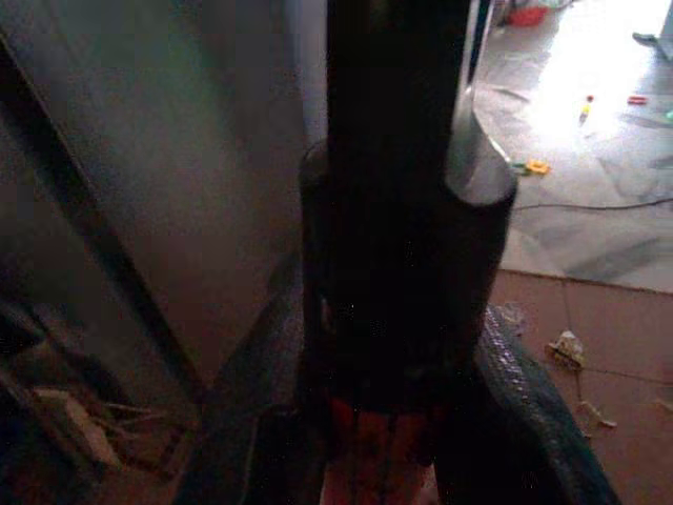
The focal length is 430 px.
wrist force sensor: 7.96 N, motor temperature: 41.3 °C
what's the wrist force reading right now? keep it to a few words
7.96 N
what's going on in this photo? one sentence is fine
a dark cylindrical object fills the middle of a dim view, with a grey panel on the left and a bright floor with scattered bits and a thin cable on the right.
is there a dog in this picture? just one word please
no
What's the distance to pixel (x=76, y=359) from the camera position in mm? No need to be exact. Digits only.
716
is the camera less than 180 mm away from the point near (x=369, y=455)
Yes
